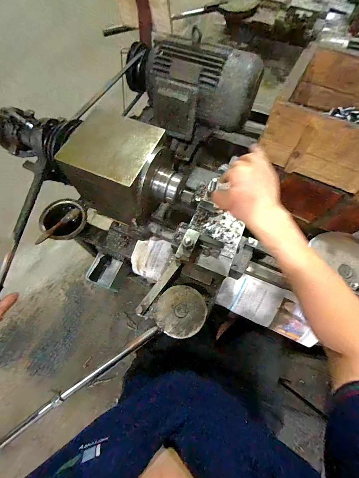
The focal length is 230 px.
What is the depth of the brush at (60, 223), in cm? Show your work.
Edge pixels: (35, 245), (78, 209)
Real size across the line of sight ≈ 16.2 cm
Size in pixels = √((78 − 35)² + (245 − 209)²) = 56 px
Depth = focal length × real size / size in pixels = 230 × 16.2 / 56 = 66.5 cm
